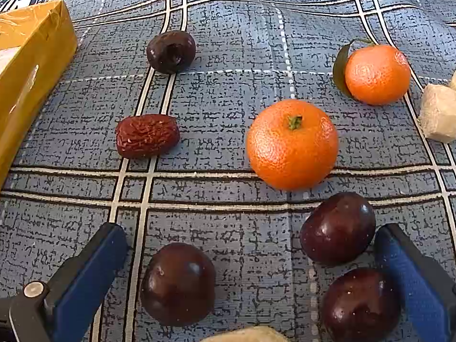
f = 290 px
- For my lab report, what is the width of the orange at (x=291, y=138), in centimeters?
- approx. 3.6 centimeters
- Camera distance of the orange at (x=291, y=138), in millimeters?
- approx. 107 millimeters
